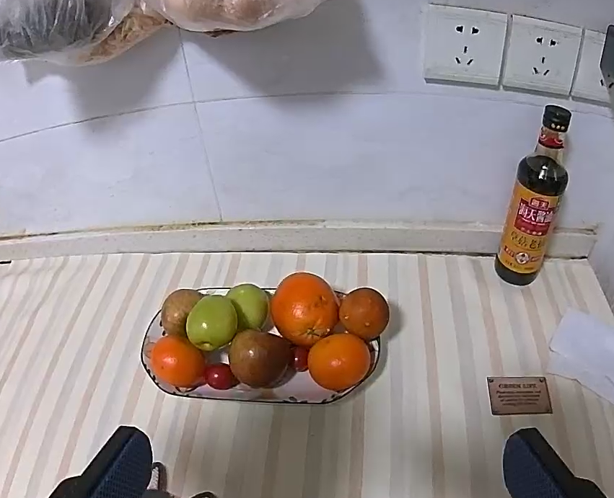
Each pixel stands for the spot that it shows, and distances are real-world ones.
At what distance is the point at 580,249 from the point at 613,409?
10.25 inches

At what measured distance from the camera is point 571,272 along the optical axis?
0.566 m

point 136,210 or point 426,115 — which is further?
point 136,210

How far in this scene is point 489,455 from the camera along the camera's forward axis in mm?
387

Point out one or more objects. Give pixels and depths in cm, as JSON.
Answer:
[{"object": "oval white plate", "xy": [155, 378], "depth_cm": 45.6}, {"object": "small brown card", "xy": [519, 397], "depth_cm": 43.2}, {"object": "dark sauce bottle", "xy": [535, 199], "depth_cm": 46.6}, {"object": "white tissue", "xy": [602, 358], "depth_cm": 43.0}]

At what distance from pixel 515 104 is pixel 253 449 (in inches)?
18.76

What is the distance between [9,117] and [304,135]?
0.421m

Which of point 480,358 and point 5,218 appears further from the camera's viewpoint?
point 5,218

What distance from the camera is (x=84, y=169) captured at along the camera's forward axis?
57.2 centimetres

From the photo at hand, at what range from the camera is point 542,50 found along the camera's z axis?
15.93 inches

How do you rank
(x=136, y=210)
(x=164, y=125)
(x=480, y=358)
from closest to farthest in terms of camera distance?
(x=480, y=358) → (x=164, y=125) → (x=136, y=210)

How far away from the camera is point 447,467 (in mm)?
384

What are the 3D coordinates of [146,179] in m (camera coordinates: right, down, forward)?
(-0.219, -0.099, 0.582)

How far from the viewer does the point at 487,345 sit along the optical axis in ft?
1.600

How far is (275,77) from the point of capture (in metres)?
0.475

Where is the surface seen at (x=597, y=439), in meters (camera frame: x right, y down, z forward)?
(0.318, 0.199, 0.378)

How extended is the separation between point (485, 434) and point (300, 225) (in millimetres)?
356

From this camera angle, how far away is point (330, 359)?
1.395 feet
